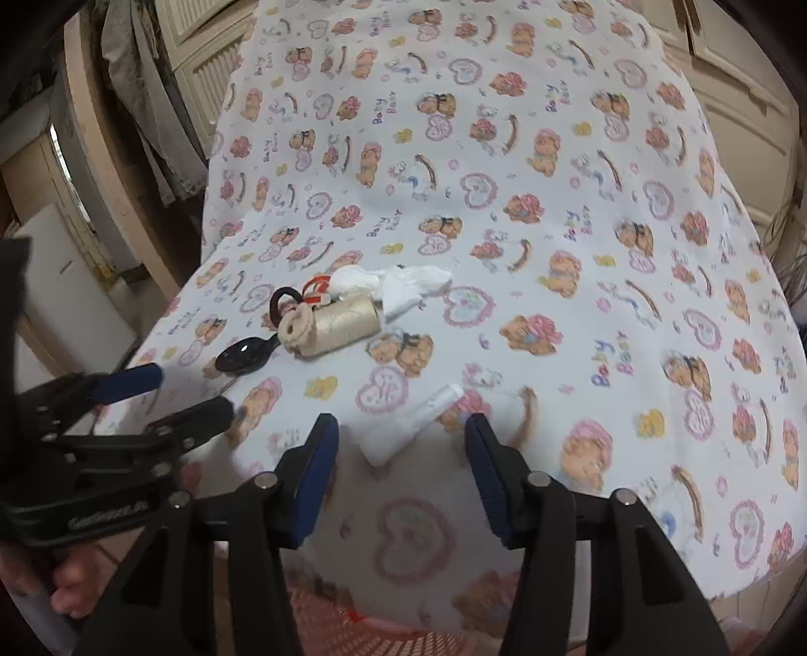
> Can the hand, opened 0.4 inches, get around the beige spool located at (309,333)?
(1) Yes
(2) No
(2)
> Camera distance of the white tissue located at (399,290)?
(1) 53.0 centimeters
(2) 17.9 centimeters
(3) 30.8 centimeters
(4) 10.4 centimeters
(2)
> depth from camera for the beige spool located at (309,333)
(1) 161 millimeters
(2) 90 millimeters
(1)
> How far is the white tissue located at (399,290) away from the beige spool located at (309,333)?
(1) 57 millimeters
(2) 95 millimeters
(1)
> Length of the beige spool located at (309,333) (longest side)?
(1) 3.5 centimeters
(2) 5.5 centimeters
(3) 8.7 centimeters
(2)
